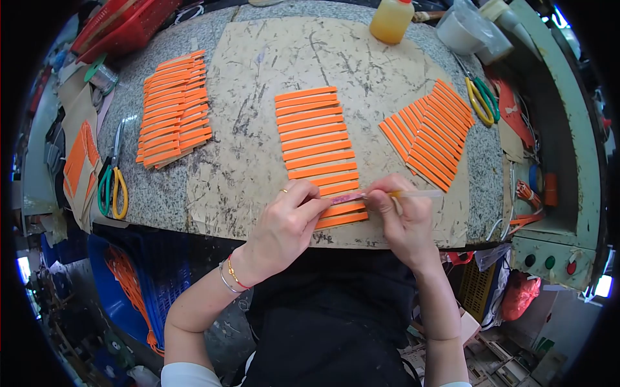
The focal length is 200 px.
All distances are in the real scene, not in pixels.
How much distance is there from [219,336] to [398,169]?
52.05 inches

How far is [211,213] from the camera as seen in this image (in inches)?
10.42

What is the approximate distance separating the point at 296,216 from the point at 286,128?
0.455 feet

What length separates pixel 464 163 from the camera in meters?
0.272

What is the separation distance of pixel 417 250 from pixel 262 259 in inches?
6.62

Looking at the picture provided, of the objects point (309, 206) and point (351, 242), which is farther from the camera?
point (351, 242)

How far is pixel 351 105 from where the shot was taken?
271mm

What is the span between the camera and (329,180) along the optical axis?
0.267 metres

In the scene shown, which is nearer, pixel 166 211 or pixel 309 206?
pixel 309 206

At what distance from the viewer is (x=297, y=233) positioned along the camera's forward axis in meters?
0.196

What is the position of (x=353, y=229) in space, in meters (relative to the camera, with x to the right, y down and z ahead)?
(0.054, 0.045, 0.271)

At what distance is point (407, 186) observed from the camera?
7.33 inches

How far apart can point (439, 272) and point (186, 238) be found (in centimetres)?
107.2

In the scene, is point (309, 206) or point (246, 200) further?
point (246, 200)

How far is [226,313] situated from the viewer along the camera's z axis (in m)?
0.932

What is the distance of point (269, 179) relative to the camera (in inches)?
10.55

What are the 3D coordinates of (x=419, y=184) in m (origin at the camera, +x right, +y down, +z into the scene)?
(0.159, -0.020, 0.272)

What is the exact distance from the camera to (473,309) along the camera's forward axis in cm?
77.5

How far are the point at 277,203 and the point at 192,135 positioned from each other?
0.619 feet

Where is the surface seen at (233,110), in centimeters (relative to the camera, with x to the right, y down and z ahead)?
(-12.5, -13.4, 26.6)

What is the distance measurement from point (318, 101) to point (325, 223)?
0.579ft
